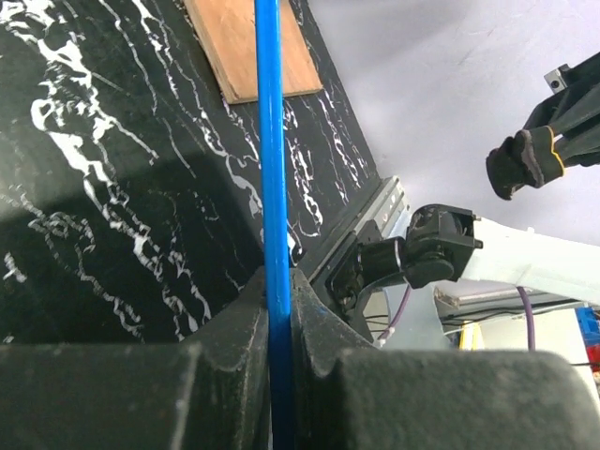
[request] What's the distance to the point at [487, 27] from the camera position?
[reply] about 24.7 in
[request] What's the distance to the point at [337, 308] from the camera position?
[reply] about 19.2 in
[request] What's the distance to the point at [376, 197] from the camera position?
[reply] about 27.5 in
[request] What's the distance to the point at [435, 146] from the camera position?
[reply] about 28.9 in
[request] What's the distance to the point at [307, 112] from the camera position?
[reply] about 21.8 in
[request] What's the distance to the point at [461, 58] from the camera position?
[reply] about 25.9 in
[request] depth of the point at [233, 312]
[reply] about 3.8 in
